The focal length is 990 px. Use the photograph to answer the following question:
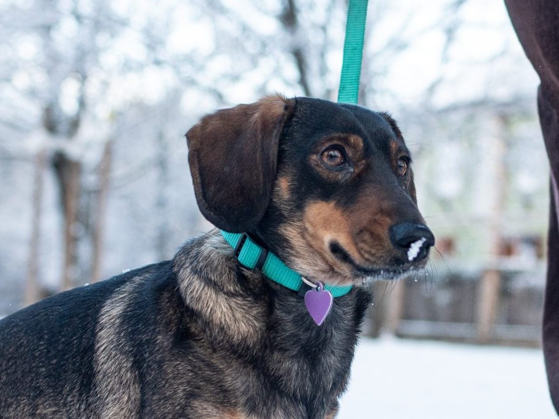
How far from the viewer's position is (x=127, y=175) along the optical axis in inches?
667

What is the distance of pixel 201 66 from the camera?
10932 mm

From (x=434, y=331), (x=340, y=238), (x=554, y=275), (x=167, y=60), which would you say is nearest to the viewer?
(x=340, y=238)

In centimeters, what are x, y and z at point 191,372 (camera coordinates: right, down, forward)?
(-15, 28, 174)

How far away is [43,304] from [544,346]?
112 cm

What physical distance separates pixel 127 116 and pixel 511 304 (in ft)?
30.3

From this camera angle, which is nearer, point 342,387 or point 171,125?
point 342,387

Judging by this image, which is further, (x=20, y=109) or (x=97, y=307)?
(x=20, y=109)

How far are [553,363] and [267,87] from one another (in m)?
8.64

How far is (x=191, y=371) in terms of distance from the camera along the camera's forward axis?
174 centimetres

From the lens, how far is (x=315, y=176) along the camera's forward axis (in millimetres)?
1886

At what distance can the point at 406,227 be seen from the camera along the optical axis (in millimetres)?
1698

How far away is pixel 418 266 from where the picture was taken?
173 centimetres

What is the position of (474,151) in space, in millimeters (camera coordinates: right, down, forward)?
(2704, -814, 13555)

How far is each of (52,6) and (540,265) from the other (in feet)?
43.2

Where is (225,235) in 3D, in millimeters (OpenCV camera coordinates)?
(-103, 52, 1949)

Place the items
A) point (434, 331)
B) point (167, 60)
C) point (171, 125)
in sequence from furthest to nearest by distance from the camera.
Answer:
point (434, 331) > point (171, 125) > point (167, 60)

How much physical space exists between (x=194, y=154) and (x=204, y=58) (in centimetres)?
914

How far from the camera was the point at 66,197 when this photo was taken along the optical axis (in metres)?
12.8

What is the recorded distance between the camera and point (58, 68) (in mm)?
10971

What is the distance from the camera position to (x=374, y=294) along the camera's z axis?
2.05 m

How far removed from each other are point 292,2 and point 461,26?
6.75ft

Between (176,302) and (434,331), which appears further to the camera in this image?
(434,331)
